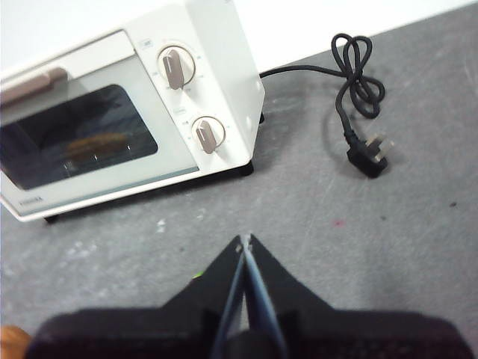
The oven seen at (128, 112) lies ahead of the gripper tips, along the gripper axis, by 24.6 cm.
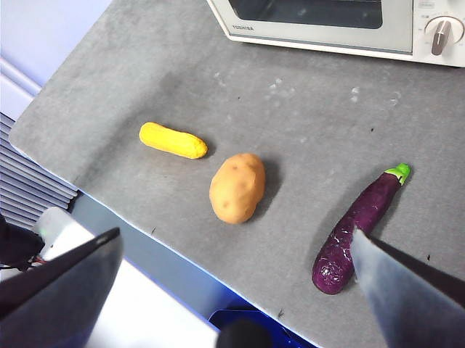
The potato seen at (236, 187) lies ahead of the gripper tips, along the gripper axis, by 23.9 cm.
